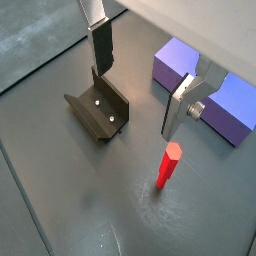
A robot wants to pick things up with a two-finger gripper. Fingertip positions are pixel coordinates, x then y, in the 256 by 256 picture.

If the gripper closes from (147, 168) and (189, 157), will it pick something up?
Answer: Yes

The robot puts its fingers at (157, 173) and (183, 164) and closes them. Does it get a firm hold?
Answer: Yes

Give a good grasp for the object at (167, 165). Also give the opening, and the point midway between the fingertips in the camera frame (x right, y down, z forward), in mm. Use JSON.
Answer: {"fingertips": [[156, 153], [181, 172]], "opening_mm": 42, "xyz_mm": [67, 40, 237]}

